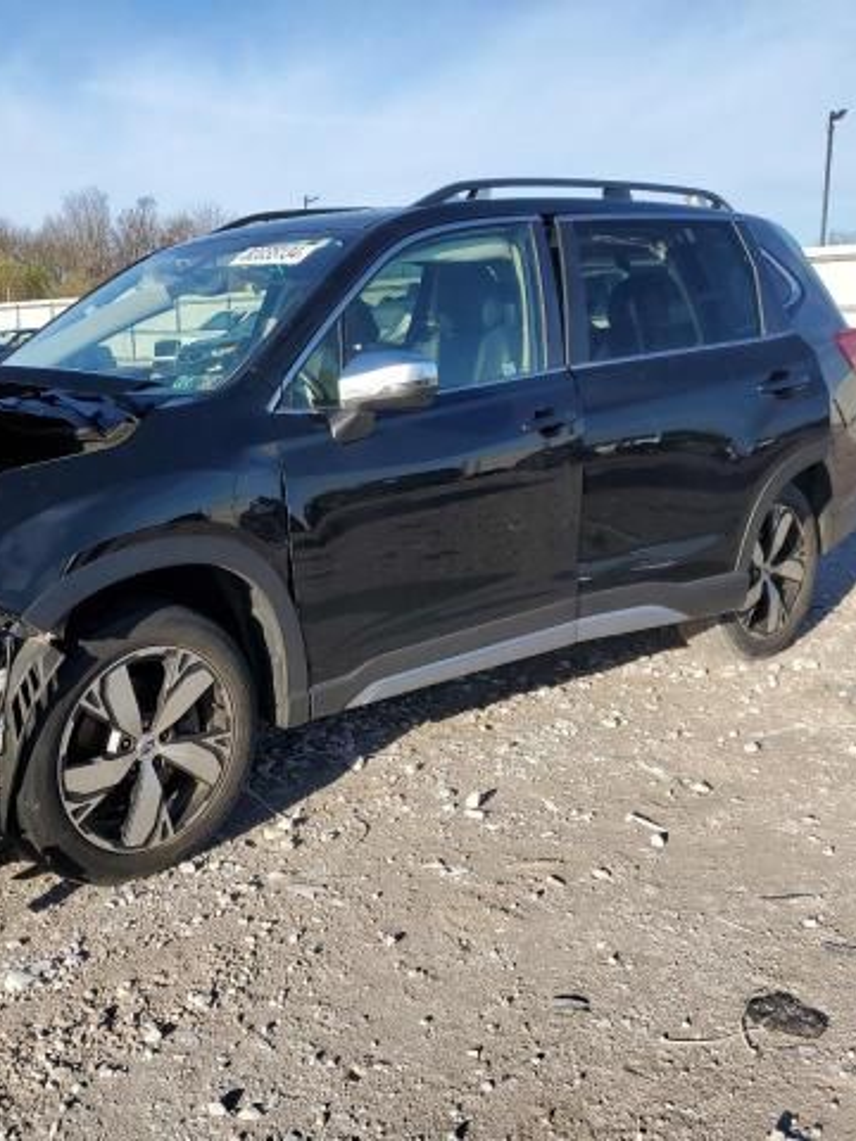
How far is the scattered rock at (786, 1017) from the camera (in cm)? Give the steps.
Endpoints: (745, 1005), (830, 1022)
True span ~ 21.0 cm
Span in pixels = sqrt((830 - 745)**2 + (1022 - 1005)**2) = 87 px
Focal length ~ 1130 px
Depth = focal length * true span / span in pixels = 1130 * 21.0 / 87 = 272.8 cm
